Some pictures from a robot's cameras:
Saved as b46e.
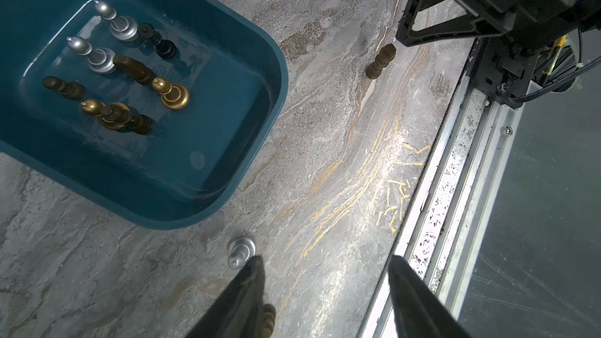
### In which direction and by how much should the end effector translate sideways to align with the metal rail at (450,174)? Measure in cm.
14.0 centimetres right

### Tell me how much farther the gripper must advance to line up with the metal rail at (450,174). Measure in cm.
15.8 centimetres

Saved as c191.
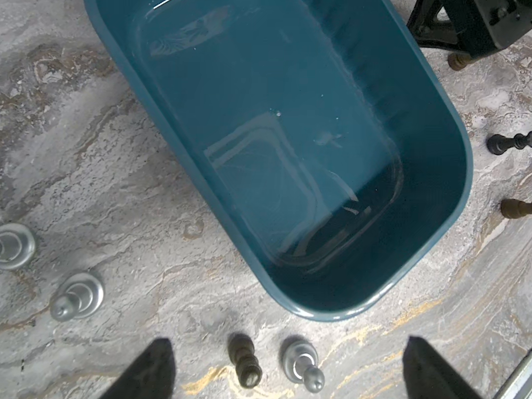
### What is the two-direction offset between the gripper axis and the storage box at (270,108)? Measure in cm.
1.6 centimetres left; 1.3 centimetres up

